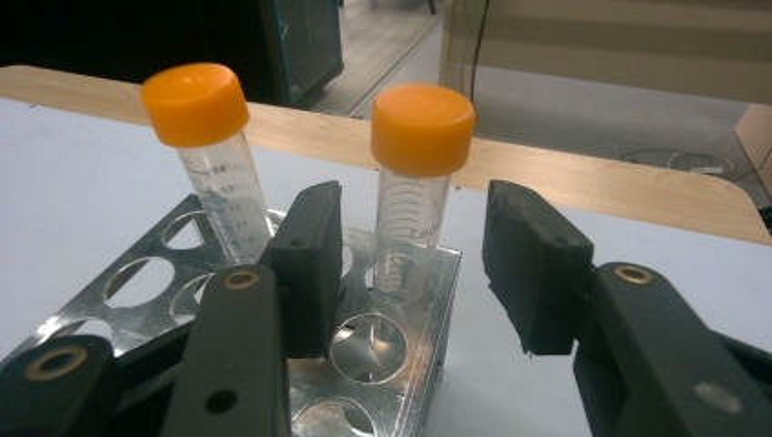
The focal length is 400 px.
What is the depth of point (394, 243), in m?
0.098
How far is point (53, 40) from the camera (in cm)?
112.2
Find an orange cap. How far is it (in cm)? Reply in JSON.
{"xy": [193, 102], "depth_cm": 8.2}
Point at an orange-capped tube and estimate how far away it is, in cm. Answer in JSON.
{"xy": [421, 113], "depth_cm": 7.7}
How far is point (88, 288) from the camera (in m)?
0.114
